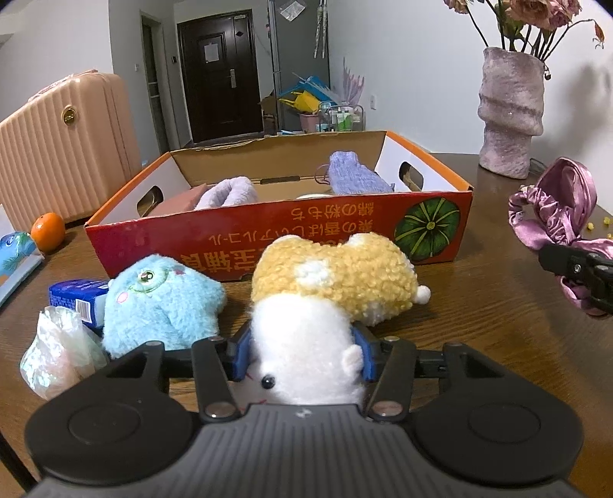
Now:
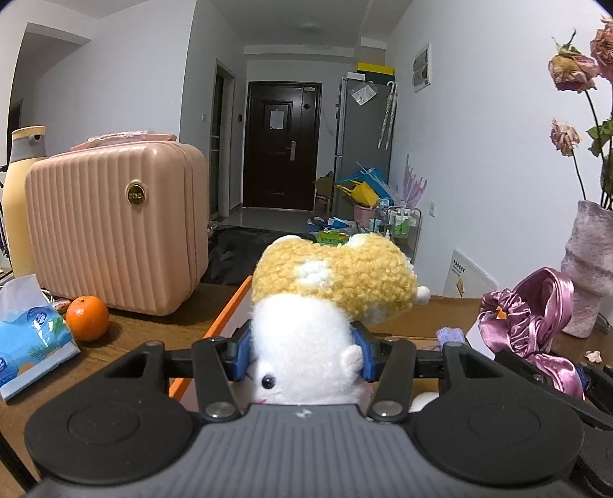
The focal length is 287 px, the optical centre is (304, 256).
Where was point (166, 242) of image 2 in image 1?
[97, 143]
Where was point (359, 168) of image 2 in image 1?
[298, 78]
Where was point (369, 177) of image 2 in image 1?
[309, 86]
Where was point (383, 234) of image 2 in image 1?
[329, 134]
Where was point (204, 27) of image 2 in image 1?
out of view
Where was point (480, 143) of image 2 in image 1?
[406, 32]
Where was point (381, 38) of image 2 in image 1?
out of view
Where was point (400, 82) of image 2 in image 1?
out of view
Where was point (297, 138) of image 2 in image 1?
[235, 65]
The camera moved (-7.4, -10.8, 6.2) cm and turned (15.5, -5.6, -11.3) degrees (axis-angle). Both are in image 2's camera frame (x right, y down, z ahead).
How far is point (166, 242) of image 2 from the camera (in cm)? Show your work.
Same point in image 1: (97, 143)
Lens distortion: too large to triangulate
Estimated depth ≈ 31.8 cm
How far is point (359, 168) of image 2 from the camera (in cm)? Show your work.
Same point in image 1: (298, 78)
Lens distortion: too large to triangulate
Estimated depth ≈ 275.0 cm
